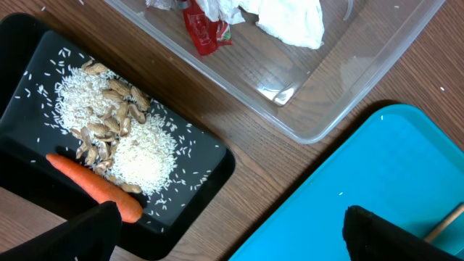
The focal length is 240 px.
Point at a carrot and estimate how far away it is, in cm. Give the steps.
Position in the image: (95, 187)
Endpoints: (52, 154), (140, 218)
Apparent size = sqrt((140 - 52)^2 + (218 - 154)^2) = 109 px
Real size ≈ 13.4 cm
Depth = focal length * real size / apparent size = 240 * 13.4 / 109 = 29.5 cm
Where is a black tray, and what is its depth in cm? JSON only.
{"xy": [210, 167], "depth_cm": 31.0}
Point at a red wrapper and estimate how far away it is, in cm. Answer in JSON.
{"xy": [203, 32], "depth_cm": 23.4}
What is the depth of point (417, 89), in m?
0.30
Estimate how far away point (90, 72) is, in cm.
26.7
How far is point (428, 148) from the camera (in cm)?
31.6
